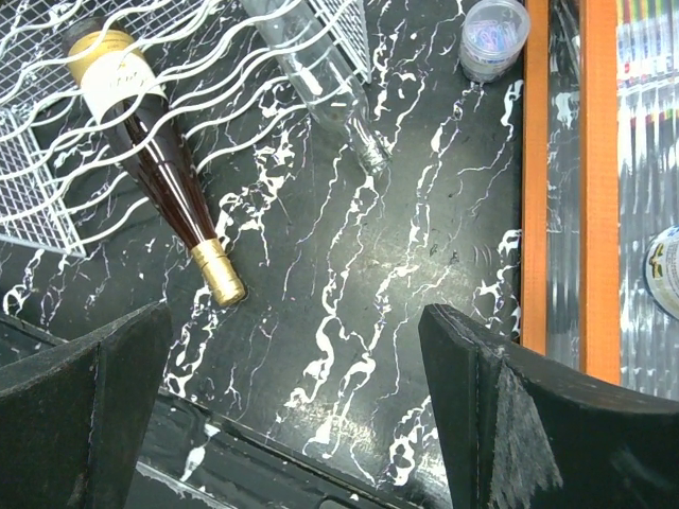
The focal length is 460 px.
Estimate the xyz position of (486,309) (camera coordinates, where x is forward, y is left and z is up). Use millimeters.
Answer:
(442, -139, -52)

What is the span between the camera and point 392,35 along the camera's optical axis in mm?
502

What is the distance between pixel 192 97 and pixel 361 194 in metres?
0.218

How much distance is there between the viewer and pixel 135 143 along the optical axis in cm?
43.8

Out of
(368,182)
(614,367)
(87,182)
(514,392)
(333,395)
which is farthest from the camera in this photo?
(87,182)

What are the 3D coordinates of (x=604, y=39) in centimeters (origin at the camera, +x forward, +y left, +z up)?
(31.0, -17.4, 14.2)

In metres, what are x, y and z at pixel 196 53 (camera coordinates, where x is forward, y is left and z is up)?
(0.524, 0.165, 0.232)

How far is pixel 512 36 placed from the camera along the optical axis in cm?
43.1

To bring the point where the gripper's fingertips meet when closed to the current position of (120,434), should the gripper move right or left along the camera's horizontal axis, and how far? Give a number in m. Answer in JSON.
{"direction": "left", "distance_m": 0.039}

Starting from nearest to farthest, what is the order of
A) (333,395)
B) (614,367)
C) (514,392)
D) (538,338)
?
(514,392)
(614,367)
(538,338)
(333,395)

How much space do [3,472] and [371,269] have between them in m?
0.403

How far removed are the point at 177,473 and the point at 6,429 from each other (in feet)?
1.447

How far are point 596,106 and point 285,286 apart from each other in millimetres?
304

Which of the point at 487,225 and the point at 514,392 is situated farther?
the point at 487,225

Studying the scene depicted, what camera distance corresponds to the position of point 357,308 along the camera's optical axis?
455 mm

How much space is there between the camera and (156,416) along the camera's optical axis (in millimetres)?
461

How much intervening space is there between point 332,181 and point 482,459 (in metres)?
0.401

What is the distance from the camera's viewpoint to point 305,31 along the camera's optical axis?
485 mm

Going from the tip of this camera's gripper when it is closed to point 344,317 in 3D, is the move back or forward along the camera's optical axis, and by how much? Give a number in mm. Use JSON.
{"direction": "forward", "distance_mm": 307}

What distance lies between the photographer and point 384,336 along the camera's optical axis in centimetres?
44.8

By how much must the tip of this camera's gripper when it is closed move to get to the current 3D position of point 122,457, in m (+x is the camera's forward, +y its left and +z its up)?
(-0.039, 0.039, -0.031)

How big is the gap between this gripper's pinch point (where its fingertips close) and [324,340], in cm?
31.2

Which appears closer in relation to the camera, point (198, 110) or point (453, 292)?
point (453, 292)

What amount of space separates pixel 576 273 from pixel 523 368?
0.387 meters

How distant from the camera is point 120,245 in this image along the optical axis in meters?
0.495

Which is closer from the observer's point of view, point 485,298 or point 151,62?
point 485,298

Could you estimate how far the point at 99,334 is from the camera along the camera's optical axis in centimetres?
10.7
